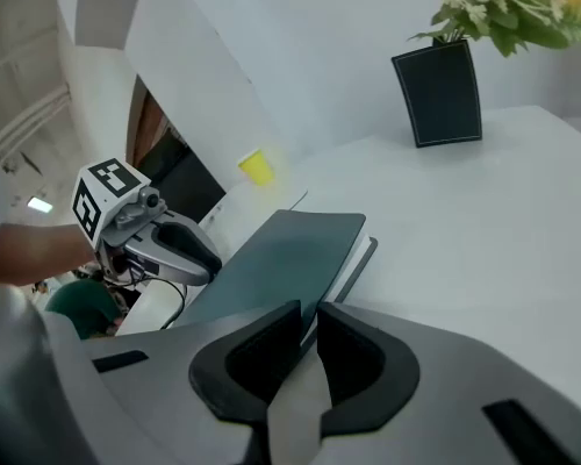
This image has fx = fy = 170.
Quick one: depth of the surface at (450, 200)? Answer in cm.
11.2 centimetres or so.
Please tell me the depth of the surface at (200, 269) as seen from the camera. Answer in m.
Depth: 0.187 metres.
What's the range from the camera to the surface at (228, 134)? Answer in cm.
Close to 44.4 centimetres.
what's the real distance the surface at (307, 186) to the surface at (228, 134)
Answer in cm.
Around 33.6 centimetres.
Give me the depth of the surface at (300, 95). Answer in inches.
It's 14.6 inches away.
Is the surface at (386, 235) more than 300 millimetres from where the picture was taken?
No.
